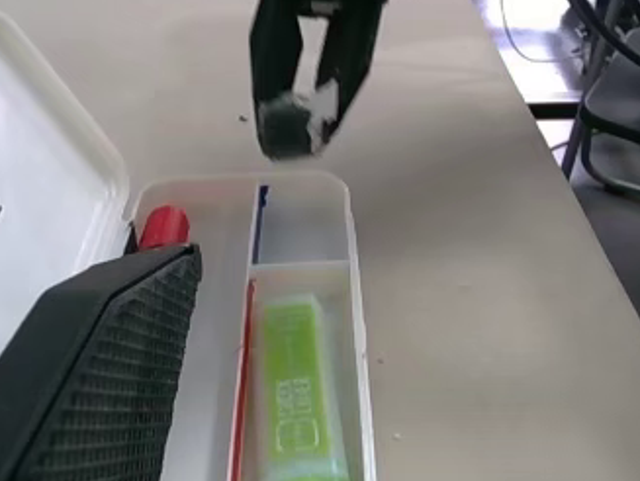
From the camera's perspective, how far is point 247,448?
23.0 centimetres

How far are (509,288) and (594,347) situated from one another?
0.04 meters

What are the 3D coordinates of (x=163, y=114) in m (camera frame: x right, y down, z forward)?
(-0.078, -0.064, 0.401)

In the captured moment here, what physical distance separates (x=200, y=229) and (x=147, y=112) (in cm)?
10.6

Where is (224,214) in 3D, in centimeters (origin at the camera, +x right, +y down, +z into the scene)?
(-4.0, -1.1, 33.1)

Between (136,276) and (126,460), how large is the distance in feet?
0.06

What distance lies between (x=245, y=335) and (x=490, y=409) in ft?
0.28

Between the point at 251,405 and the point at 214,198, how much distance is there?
12.2 cm

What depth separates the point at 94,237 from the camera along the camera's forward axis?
28.8 centimetres

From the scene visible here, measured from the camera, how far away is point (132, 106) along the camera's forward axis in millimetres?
409

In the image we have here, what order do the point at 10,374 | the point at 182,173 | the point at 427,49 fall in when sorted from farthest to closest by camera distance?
the point at 427,49 → the point at 182,173 → the point at 10,374

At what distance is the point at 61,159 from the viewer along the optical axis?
29.2 cm

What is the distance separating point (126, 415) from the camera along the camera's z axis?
79 millimetres

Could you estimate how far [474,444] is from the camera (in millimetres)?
233

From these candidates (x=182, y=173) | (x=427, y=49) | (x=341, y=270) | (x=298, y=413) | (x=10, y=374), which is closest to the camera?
(x=10, y=374)

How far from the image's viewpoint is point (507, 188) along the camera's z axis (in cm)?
34.0

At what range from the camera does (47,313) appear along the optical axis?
77 mm

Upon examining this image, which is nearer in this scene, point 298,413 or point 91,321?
point 91,321

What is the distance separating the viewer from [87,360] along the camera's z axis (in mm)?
70

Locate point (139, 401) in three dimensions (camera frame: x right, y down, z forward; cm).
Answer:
(-1.9, 1.7, 8.3)

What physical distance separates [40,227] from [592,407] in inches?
7.45

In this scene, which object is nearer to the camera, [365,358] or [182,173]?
[365,358]
